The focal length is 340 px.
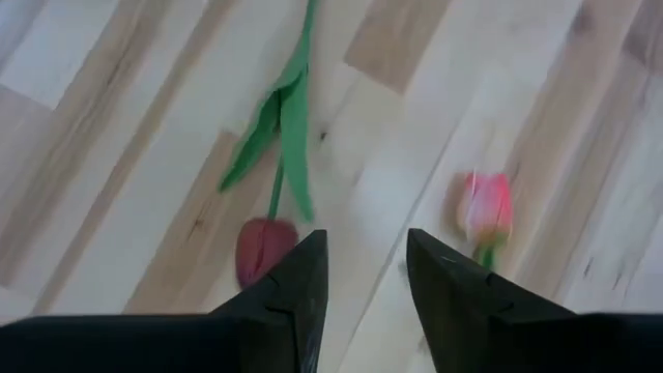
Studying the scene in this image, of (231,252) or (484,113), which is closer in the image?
(231,252)

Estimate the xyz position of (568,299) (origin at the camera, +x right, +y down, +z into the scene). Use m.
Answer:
(0.167, 0.081, 0.239)

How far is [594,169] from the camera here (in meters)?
0.24

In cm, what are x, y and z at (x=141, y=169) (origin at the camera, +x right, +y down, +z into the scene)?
(-11.7, -1.1, 19.9)

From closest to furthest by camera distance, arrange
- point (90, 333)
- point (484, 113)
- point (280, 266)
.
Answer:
point (90, 333), point (280, 266), point (484, 113)

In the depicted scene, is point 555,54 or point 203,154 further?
point 555,54

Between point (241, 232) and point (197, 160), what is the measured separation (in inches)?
2.04

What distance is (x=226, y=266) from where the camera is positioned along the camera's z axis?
0.673ft

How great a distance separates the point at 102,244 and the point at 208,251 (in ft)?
0.20

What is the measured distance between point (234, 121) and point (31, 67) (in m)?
0.12

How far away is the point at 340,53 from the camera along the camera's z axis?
218 mm

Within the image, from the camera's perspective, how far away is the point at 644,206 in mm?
250

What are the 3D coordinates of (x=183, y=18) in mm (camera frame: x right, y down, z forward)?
(-94, -105, 204)

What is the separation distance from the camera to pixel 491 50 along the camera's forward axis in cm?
23.3

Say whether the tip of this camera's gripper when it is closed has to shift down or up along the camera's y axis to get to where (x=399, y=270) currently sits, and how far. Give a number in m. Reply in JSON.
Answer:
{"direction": "down", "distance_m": 0.036}

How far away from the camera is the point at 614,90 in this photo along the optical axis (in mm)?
248

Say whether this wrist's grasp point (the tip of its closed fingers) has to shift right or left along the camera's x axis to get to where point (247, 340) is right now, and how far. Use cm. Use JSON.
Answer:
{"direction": "left", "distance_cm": 2.1}

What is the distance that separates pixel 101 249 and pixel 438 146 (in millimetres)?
220

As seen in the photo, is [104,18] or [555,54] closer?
[104,18]

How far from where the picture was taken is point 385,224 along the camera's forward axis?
22.0cm

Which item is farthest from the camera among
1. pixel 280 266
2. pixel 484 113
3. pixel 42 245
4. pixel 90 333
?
pixel 484 113

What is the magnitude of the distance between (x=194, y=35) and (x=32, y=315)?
18.8 centimetres

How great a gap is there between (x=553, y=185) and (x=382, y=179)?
12.7 centimetres

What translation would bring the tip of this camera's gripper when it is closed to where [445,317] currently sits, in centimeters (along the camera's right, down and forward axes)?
(1.4, 1.1, -3.3)

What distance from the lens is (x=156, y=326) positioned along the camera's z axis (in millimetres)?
35

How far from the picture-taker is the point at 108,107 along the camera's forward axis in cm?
19.7

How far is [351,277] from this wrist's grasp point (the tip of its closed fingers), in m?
0.11
